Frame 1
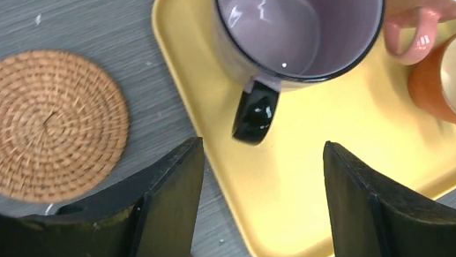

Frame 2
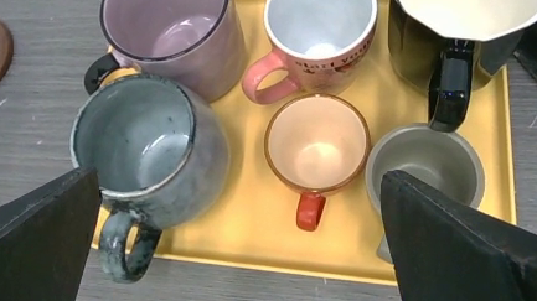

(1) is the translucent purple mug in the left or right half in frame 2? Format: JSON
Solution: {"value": "left"}
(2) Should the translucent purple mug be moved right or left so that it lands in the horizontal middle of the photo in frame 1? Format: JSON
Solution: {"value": "left"}
